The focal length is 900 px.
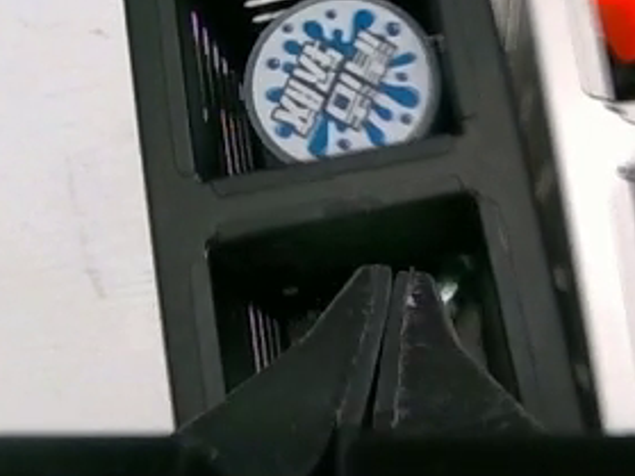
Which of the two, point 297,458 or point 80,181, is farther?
point 80,181

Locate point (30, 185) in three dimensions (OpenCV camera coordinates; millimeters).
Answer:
(-123, -23, 404)

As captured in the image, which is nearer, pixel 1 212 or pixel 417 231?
pixel 417 231

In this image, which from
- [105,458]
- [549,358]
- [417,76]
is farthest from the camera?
[417,76]

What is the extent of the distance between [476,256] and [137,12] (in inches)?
4.80

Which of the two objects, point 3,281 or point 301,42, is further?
point 3,281

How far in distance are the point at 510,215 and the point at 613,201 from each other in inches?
1.10

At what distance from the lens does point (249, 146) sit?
0.30 m

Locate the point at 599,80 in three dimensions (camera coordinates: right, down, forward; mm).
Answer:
(79, -44, 242)

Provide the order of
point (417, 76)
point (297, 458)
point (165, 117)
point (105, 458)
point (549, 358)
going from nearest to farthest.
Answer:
point (105, 458) < point (297, 458) < point (549, 358) < point (165, 117) < point (417, 76)

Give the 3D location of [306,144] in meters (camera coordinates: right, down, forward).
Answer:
(-0.003, -0.030, 0.287)

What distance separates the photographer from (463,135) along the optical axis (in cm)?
24.5

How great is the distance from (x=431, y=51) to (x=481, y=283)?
8.1 centimetres

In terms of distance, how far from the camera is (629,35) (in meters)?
0.28

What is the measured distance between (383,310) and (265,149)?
0.18m

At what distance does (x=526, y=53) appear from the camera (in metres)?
0.26

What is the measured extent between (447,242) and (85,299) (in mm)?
182

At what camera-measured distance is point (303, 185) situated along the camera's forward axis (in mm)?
249

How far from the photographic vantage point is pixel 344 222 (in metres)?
0.25

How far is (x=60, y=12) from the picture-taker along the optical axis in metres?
0.42

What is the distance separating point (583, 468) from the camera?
0.03 metres

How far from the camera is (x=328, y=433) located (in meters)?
0.08

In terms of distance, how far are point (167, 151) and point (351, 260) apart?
0.210 feet
